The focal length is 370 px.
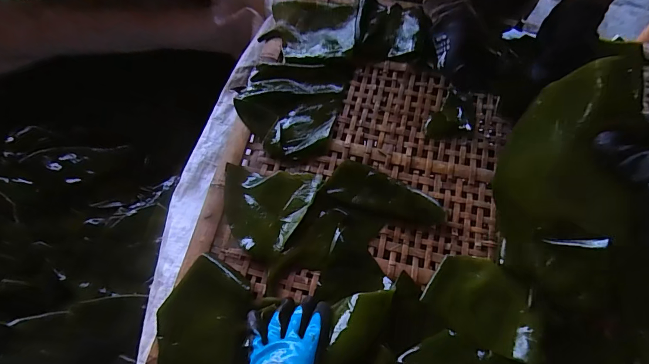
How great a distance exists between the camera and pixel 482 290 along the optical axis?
0.531 meters

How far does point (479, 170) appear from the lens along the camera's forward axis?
2.001 feet

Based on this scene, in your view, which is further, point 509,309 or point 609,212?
point 509,309

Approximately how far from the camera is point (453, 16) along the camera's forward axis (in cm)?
52.4

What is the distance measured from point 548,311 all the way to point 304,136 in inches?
17.37

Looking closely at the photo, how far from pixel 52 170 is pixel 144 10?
0.468m

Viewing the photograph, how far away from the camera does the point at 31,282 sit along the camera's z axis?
0.846 m

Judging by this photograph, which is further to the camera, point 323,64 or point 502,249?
point 323,64

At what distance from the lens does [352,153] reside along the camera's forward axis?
2.062 ft

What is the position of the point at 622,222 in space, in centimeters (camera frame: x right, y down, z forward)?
(26.4, 3.6, 33.3)

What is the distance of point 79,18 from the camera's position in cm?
97.2

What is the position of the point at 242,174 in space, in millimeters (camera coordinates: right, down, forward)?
(-135, -13, 606)

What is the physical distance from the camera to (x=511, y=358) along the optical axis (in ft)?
1.603

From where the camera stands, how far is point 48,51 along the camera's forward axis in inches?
38.97

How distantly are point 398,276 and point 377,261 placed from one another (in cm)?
3.8

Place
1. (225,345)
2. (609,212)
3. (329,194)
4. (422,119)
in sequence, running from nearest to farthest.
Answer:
(609,212), (225,345), (329,194), (422,119)

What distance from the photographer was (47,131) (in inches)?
39.15

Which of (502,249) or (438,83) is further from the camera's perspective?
(438,83)

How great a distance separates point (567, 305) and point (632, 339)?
85 mm

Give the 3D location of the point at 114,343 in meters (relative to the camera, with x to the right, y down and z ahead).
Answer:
(-0.462, 0.356, 0.814)

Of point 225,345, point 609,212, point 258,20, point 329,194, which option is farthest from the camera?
point 258,20

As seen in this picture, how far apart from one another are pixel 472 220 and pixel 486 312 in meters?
0.136

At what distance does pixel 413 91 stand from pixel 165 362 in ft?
1.896
